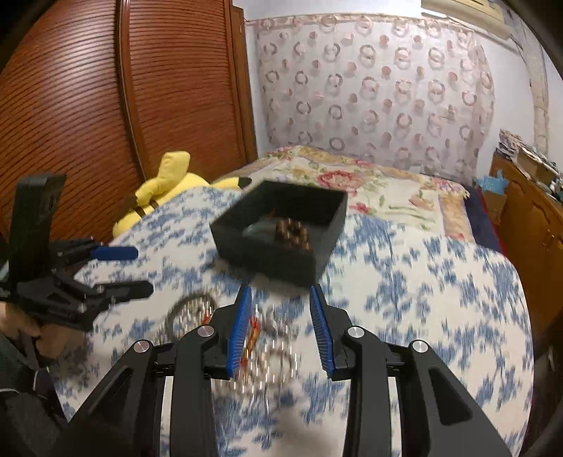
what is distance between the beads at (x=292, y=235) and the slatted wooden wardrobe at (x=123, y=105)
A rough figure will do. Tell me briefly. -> ~903 mm
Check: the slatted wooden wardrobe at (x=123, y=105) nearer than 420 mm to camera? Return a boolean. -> false
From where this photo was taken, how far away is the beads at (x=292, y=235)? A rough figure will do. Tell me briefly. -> 266 mm, roughly.
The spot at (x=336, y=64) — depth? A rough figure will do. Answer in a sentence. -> The spot at (x=336, y=64) sits about 1447 mm away.
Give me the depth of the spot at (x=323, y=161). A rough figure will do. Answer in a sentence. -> I'd estimate 1305 mm.
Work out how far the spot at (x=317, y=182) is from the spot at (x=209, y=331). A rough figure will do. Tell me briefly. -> 1070 mm
